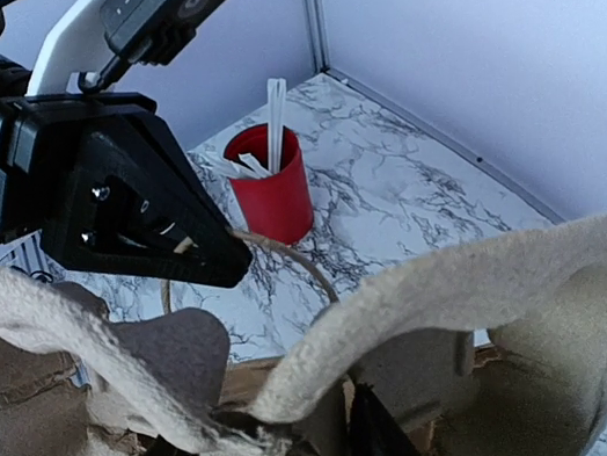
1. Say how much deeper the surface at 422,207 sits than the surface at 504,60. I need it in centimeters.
About 10.5 cm
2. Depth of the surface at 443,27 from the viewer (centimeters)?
About 56.5 cm
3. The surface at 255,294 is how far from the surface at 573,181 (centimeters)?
About 51.7 cm
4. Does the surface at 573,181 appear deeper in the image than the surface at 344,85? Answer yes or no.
No
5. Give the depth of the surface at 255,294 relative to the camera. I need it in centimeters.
About 56.4 cm
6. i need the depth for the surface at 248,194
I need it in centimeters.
About 50.7 cm
